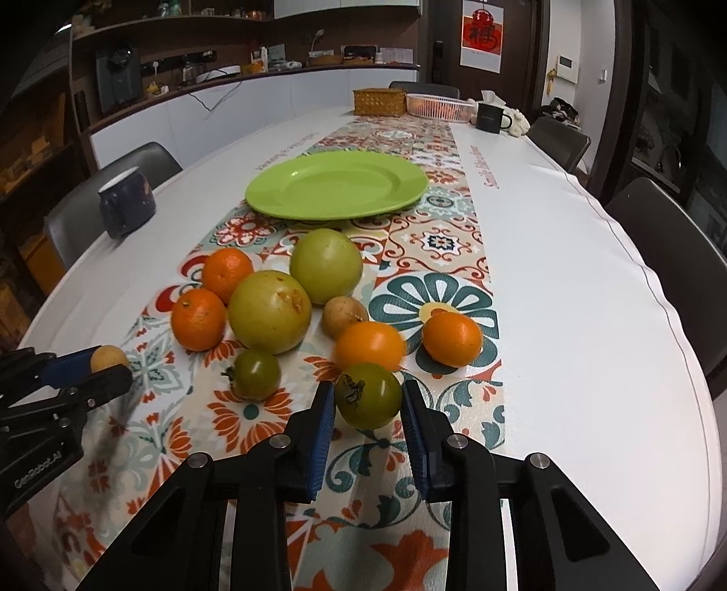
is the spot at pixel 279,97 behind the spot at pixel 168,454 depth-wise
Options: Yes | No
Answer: Yes
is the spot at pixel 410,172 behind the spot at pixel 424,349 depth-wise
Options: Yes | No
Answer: Yes
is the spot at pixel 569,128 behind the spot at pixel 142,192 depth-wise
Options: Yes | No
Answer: Yes
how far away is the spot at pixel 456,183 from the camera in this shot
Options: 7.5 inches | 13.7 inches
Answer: 13.7 inches
